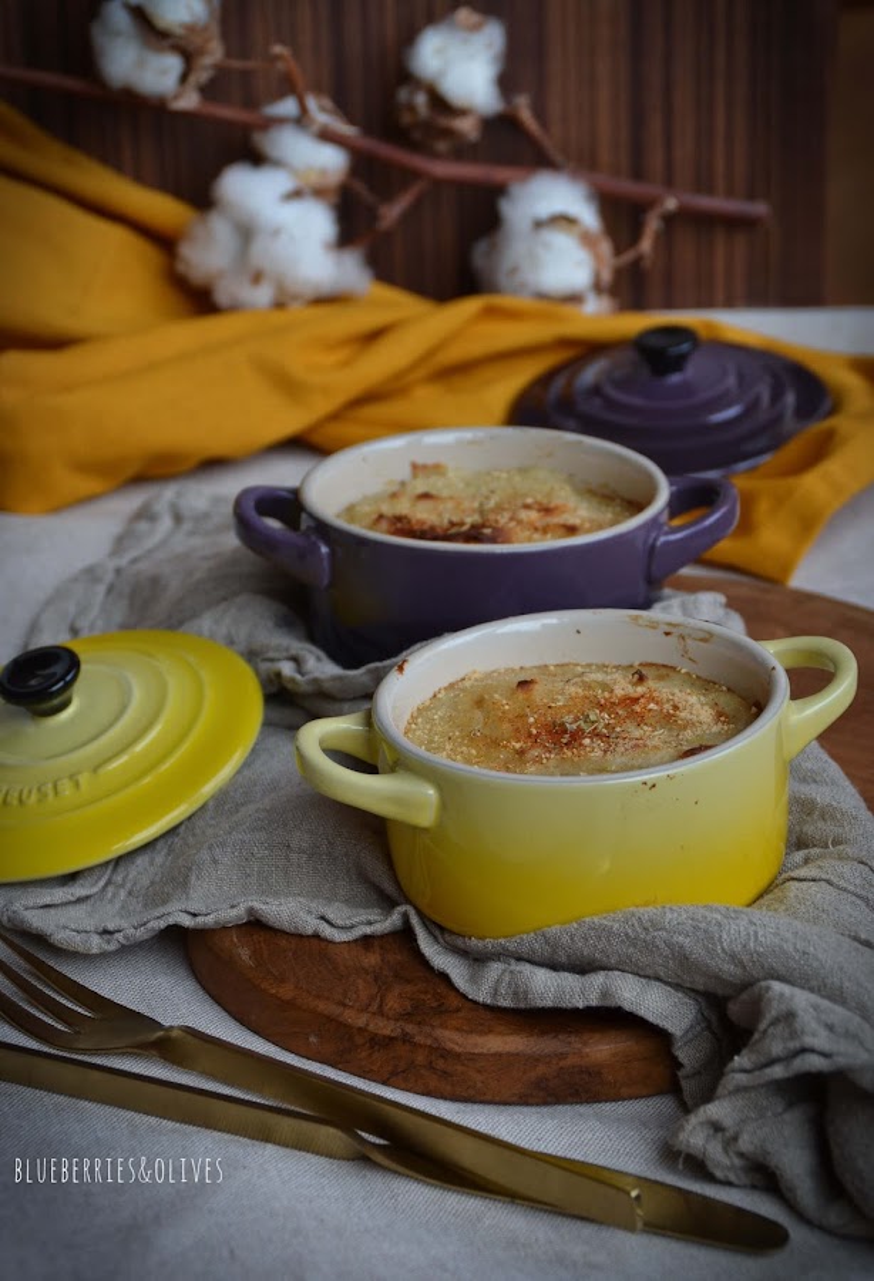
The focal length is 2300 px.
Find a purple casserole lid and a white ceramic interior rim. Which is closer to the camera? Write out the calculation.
Purple casserole lid: pixel (681, 399), depth ≈ 81.8 cm
White ceramic interior rim: pixel (581, 646), depth ≈ 59.0 cm
Depths: 59.0 < 81.8
Closer to the camera: white ceramic interior rim
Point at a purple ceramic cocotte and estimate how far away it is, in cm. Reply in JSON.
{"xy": [473, 577], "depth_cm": 63.4}
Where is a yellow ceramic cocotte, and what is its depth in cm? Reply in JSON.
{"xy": [582, 819], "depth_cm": 51.7}
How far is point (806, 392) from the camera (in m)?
0.841
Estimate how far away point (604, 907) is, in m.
0.531
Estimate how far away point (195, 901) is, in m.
0.577
